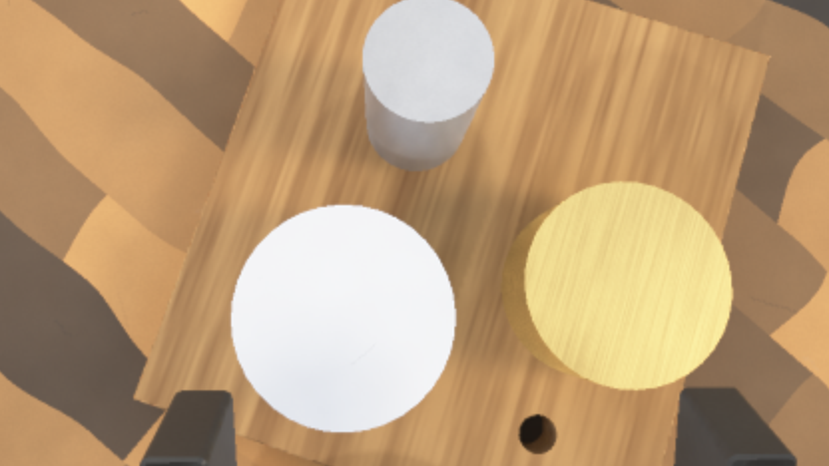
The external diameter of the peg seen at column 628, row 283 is 4.7 cm.
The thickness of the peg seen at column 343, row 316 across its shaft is 5.2 cm.
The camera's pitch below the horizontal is 84 degrees.
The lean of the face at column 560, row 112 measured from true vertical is 90 degrees.
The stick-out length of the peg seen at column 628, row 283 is 3.6 cm.
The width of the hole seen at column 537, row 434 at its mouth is 1.0 cm.
